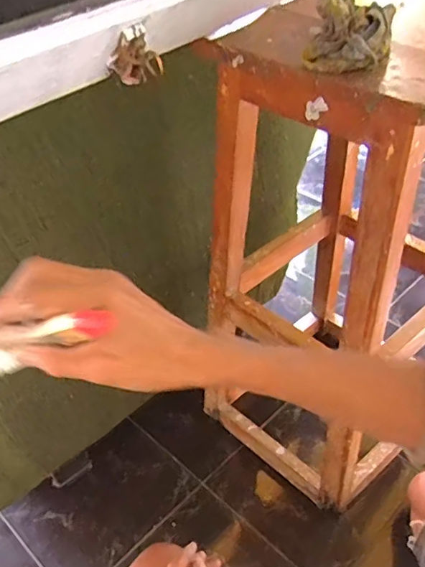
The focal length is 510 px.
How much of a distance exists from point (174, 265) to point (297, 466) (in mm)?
420

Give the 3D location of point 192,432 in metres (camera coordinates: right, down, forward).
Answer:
(-0.042, 0.305, 1.008)

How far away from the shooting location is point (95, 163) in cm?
68.5

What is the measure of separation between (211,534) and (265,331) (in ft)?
1.29

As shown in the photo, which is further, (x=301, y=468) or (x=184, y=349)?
(x=301, y=468)

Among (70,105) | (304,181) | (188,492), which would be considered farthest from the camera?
(304,181)

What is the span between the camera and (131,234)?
780mm

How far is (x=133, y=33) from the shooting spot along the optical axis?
1.535ft

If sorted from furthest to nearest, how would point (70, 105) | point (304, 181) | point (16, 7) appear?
point (304, 181) → point (70, 105) → point (16, 7)

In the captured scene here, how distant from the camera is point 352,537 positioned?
0.81 m

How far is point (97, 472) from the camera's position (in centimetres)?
93.4

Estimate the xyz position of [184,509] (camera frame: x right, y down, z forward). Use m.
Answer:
(-0.053, 0.413, 0.880)

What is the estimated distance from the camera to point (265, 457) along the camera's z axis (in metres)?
0.93

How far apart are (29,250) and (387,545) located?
72.2 centimetres

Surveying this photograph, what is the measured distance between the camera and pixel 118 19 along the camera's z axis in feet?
1.48

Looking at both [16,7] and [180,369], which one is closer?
[180,369]

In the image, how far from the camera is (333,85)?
1.567 ft

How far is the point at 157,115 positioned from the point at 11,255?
26.1 cm

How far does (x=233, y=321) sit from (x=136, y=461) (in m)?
0.36

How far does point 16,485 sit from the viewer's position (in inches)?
30.50

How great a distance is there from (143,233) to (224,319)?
184mm

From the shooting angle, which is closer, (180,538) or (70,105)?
(70,105)

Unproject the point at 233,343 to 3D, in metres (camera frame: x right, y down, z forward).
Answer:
(0.015, 0.044, 0.363)
